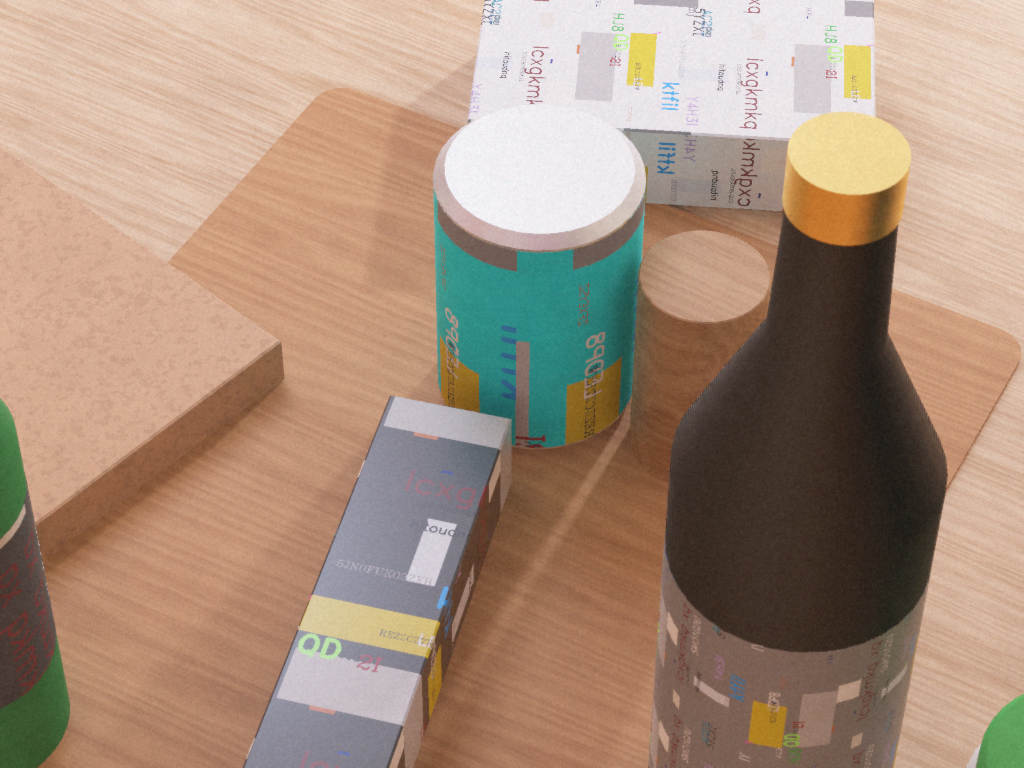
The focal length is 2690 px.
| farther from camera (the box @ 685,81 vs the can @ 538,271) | the box |
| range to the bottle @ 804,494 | 28 inches |
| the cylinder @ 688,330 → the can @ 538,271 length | 2 inches |
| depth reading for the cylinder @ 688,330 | 36 inches |
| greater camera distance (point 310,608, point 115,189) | point 115,189 |
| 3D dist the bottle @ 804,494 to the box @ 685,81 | 16 inches |
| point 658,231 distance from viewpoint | 42 inches |
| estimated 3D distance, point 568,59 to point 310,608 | 11 inches |
